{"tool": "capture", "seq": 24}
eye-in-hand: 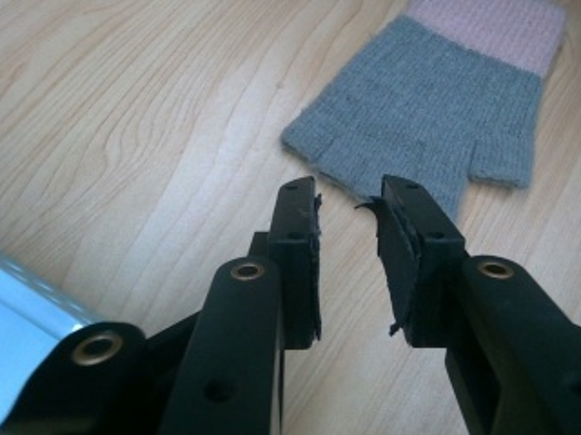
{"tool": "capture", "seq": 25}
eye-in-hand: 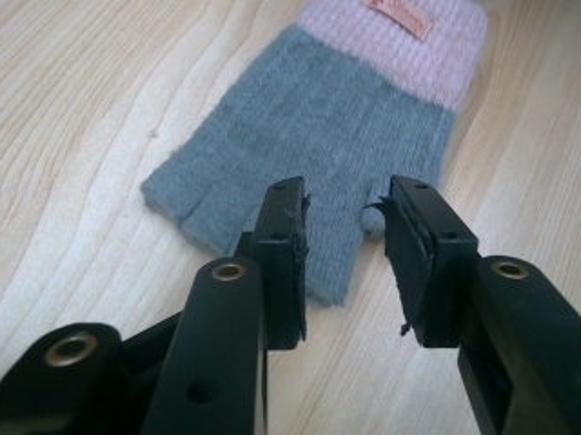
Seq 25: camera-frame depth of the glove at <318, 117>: 17.0 cm
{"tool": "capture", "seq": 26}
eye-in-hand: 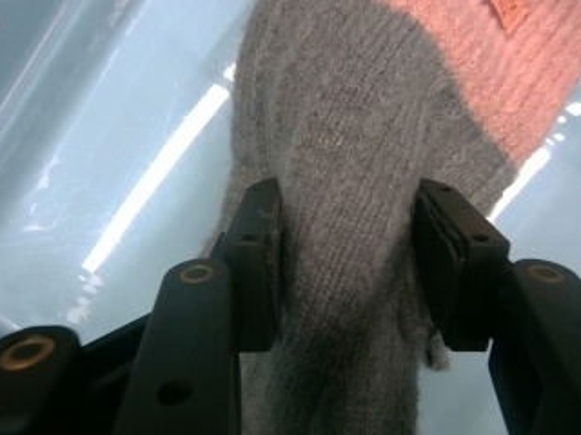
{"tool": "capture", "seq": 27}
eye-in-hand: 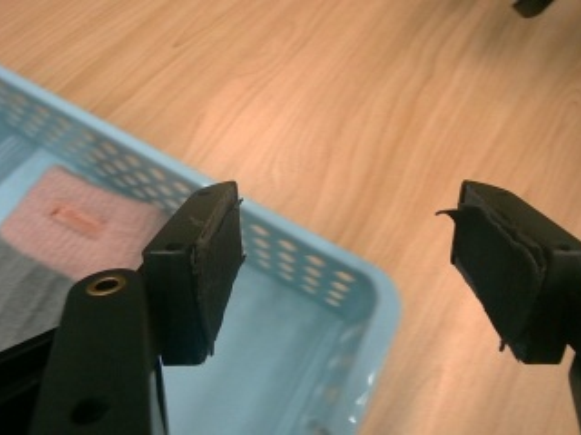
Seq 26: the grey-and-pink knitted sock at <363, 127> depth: 9.8 cm
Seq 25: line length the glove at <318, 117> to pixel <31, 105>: 13.5 cm
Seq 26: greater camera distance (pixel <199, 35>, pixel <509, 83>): pixel <199, 35>
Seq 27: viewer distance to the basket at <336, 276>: 18.4 cm
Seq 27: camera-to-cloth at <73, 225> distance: 25.5 cm
